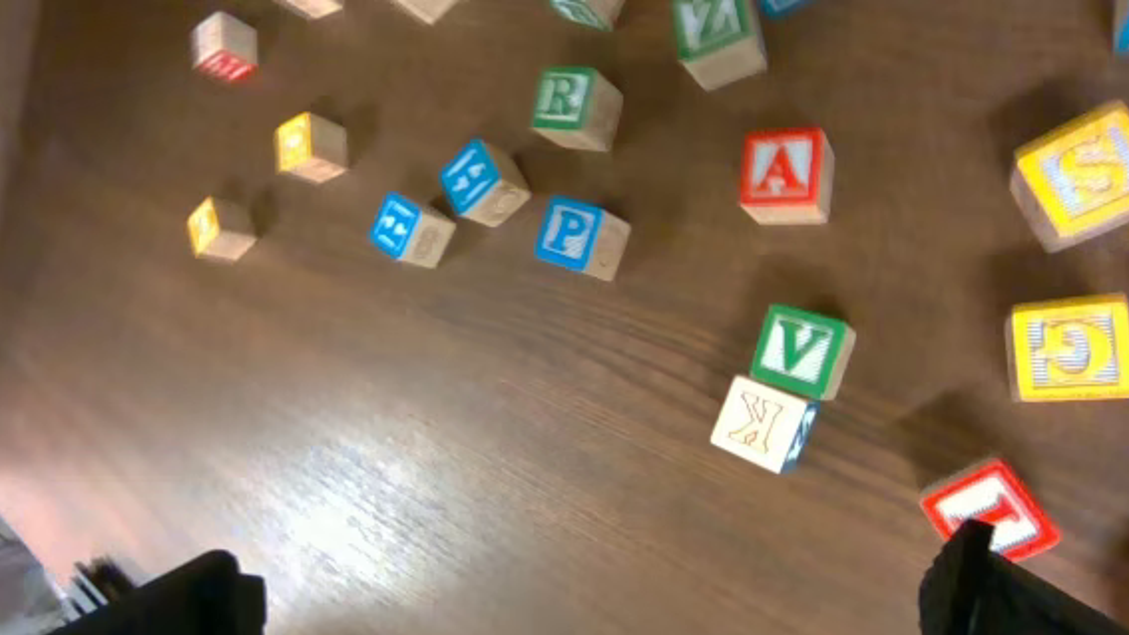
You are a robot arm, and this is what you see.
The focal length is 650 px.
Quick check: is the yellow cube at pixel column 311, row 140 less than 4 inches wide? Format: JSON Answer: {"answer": true}
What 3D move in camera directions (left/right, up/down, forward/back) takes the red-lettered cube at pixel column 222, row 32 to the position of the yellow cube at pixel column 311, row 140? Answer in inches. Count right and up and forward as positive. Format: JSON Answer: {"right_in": 3.5, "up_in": -3.9, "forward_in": -2.3}
